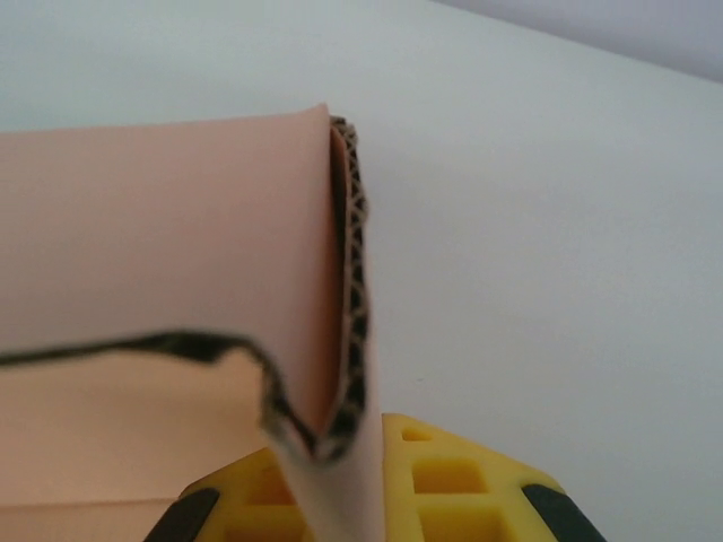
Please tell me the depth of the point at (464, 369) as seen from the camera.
24.3 cm

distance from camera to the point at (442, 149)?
31.2 cm

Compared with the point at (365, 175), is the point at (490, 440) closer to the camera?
yes

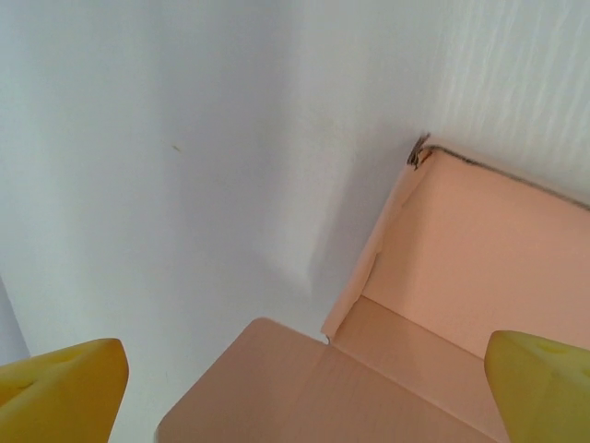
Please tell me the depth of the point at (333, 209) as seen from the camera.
20.2 cm

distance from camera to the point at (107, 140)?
26.1 cm

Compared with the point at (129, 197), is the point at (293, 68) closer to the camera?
yes

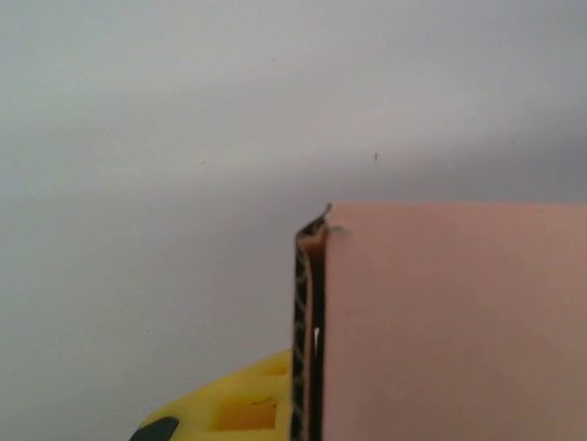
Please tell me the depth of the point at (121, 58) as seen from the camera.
25.7 cm

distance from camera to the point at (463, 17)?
32.1 cm

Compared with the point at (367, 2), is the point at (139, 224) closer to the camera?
yes

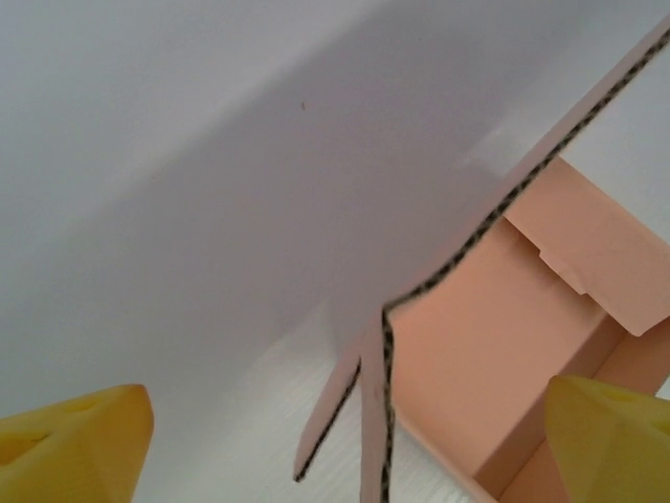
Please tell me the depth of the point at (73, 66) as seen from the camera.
24.8 cm

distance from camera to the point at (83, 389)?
20.4 cm

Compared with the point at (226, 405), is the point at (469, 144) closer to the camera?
no

